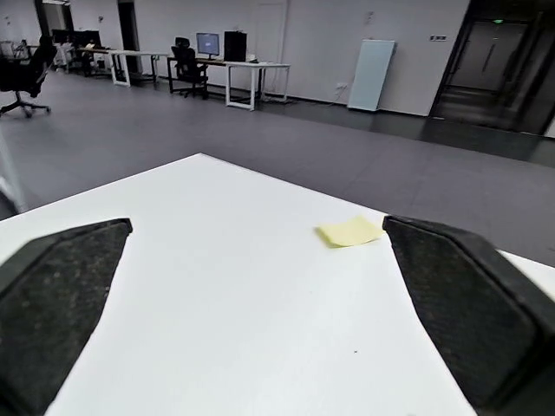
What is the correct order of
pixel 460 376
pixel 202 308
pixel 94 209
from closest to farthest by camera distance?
pixel 460 376, pixel 202 308, pixel 94 209

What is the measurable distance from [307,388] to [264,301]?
0.318 ft

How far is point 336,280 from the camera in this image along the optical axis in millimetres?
333

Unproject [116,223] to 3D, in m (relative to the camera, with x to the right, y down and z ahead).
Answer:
(-0.052, 0.002, 0.088)

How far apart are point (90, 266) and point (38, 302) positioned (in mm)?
17

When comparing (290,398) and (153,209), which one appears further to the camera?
(153,209)

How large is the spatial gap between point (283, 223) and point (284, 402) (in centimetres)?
26.9

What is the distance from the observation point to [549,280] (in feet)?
1.268

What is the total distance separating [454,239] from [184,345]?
0.243 meters

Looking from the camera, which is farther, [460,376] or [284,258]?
[284,258]

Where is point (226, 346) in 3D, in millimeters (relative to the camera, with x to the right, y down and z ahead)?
(-43, 120, 243)

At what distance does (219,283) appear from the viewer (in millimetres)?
311

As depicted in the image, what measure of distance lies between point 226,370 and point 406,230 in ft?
0.683

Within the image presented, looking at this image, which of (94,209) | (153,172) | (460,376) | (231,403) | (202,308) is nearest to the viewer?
(460,376)

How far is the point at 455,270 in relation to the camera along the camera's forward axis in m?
0.064

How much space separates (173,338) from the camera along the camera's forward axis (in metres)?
0.245

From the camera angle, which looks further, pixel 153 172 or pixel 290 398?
pixel 153 172

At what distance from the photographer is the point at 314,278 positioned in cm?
33.3

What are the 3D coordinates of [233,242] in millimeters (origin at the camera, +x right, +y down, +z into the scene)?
(-58, 36, 383)

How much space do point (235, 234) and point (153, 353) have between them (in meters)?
0.199

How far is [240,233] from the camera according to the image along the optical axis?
1.328ft

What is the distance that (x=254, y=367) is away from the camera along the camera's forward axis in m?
0.230

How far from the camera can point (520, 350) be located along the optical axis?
0.049m
